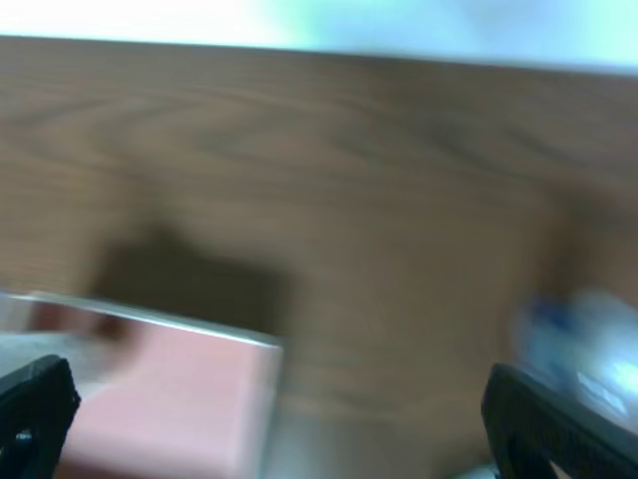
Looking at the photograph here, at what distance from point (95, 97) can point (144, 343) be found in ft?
0.815

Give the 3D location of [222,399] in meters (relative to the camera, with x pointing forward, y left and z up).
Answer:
(0.378, 0.086, -0.143)

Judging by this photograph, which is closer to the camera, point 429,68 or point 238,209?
point 238,209

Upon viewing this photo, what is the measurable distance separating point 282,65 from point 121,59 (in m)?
0.164

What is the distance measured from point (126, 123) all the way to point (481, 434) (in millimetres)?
437

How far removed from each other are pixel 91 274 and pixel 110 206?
0.220 feet

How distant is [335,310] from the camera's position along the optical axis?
0.398m

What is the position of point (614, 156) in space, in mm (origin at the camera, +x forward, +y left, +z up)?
(435, -277, 79)

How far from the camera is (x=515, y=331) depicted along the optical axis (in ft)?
1.331

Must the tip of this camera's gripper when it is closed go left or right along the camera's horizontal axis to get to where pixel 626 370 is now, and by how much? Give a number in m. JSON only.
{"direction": "right", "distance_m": 0.192}

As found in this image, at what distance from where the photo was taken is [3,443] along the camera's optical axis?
0.067 m

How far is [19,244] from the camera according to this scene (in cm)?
38.5

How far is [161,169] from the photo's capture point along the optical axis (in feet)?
1.326

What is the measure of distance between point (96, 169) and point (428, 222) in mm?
323

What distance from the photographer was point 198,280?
393 mm

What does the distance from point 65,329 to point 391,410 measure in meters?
0.306

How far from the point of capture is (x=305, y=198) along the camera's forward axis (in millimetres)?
410

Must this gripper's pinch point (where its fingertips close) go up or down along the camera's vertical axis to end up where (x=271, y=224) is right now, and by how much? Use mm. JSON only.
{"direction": "up", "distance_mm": 49}

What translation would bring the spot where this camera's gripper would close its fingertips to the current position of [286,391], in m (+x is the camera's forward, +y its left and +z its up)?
(0.290, 0.019, -0.101)

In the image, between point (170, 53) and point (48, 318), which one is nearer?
point (48, 318)

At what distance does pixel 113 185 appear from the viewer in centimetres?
39.9

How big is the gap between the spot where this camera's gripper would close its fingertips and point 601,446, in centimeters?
5.8

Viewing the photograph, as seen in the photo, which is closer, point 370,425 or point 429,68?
point 370,425

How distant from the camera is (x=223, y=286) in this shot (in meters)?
0.394

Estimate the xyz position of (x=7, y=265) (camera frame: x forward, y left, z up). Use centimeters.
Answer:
(38.1, 29.8, -2.5)
